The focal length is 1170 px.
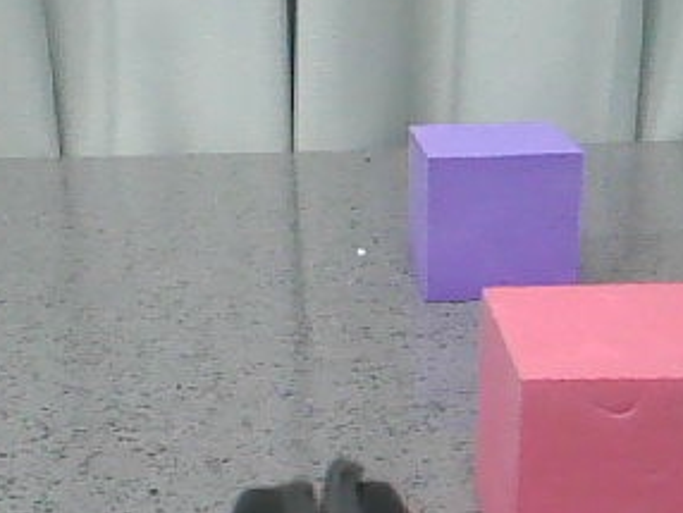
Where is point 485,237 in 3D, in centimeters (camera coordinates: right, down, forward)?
(5.6, -0.7, 45.9)

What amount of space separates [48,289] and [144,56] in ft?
0.83

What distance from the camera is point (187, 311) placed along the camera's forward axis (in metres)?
0.46

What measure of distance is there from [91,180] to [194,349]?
0.26m

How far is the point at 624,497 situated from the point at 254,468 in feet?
0.39

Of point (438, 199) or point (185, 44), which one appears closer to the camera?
point (438, 199)

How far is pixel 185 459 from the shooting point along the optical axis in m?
0.35

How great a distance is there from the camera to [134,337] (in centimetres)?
43.8

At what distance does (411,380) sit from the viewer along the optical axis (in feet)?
1.30

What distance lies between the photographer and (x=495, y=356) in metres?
0.29

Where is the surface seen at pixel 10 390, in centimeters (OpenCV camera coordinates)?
(-11.3, 4.6, 39.5)

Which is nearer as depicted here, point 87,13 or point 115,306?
point 115,306

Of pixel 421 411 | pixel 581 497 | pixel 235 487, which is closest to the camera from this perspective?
pixel 581 497

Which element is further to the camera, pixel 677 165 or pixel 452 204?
pixel 677 165

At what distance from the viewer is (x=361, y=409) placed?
0.38 m

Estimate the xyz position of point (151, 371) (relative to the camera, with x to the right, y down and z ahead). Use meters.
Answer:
(-0.067, 0.040, 0.409)

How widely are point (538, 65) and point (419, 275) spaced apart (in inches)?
10.74

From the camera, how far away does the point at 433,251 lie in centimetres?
46.1

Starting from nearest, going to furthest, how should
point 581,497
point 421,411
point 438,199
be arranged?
1. point 581,497
2. point 421,411
3. point 438,199

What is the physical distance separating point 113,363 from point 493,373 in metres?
0.17

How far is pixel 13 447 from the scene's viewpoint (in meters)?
0.35

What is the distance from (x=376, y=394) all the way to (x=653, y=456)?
139 millimetres

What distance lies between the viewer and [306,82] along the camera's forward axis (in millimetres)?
705
